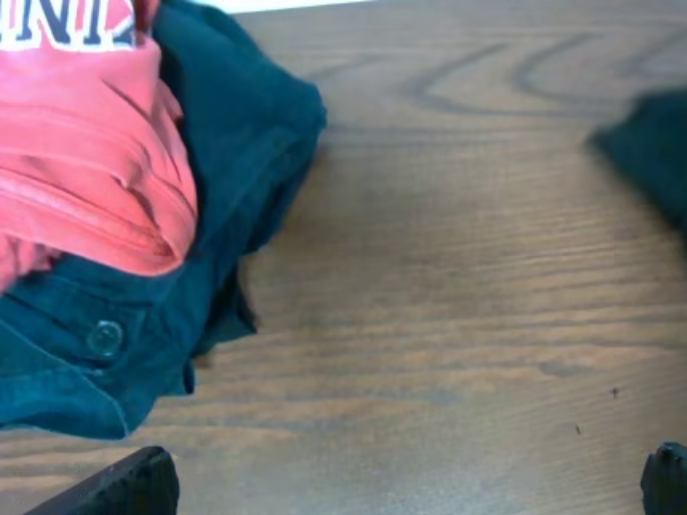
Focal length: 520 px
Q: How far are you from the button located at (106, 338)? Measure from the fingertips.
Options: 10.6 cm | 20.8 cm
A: 20.8 cm
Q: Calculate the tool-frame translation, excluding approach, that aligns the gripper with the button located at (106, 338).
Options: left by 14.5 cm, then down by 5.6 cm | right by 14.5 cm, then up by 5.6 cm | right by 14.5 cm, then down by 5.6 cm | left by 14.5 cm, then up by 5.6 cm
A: left by 14.5 cm, then down by 5.6 cm
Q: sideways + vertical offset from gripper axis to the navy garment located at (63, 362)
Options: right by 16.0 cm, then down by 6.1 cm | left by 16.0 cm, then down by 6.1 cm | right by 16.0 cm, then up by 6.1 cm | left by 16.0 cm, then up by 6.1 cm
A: left by 16.0 cm, then down by 6.1 cm
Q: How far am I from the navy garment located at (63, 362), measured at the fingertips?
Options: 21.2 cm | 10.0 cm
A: 21.2 cm
